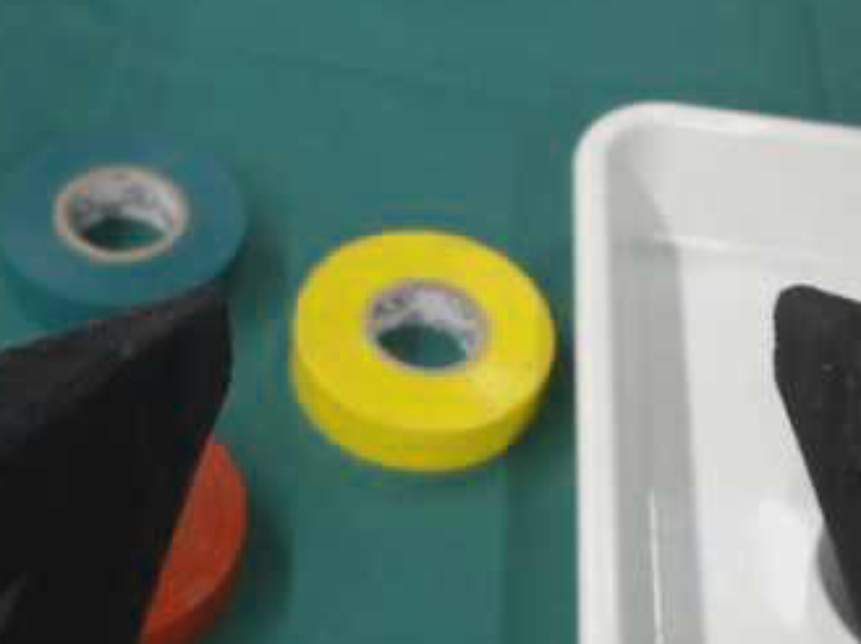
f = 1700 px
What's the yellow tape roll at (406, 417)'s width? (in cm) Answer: 7.1 cm
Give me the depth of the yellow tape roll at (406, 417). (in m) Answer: 0.447 m
